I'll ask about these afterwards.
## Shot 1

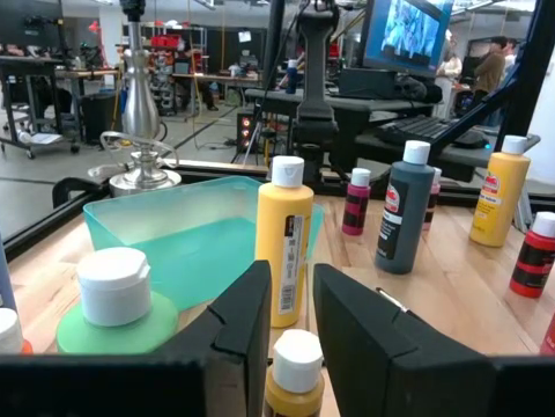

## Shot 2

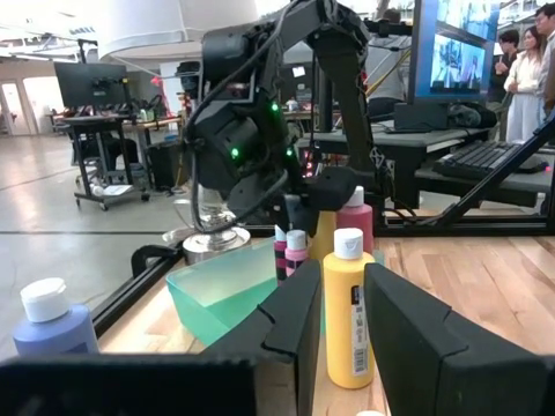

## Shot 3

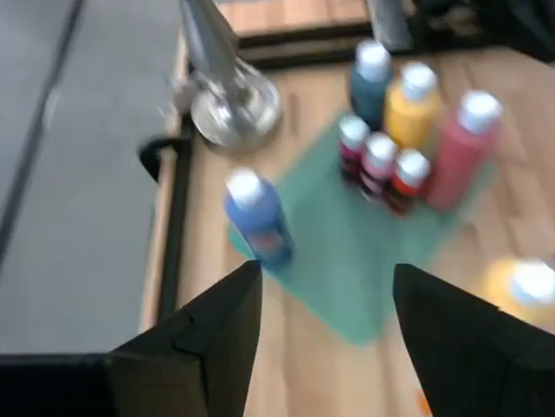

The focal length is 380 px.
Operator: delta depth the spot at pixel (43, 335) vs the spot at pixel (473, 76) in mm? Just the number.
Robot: 832
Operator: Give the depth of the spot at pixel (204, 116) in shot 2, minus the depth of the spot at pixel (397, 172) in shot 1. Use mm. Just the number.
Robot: -89
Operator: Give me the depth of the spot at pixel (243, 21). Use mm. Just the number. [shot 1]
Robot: 4630
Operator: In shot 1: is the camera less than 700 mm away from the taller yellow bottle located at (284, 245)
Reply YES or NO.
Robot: YES.
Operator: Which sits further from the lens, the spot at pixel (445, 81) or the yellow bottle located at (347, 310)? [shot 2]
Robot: spot at pixel (445, 81)
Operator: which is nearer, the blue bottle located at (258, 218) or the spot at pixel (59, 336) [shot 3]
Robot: blue bottle located at (258, 218)
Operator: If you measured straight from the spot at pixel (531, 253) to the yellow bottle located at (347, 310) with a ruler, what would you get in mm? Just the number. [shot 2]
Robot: 464
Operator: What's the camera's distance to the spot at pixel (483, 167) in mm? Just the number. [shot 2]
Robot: 861
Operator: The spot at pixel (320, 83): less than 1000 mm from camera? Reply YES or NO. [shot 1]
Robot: YES.
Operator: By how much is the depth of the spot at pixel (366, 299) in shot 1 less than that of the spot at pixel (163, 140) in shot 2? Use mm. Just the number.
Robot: 3948
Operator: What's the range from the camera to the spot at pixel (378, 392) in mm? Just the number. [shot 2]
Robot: 369
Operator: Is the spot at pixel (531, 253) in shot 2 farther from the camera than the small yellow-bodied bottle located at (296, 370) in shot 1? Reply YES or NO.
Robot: YES.
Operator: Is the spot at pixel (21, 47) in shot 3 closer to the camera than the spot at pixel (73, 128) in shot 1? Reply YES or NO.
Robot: YES.
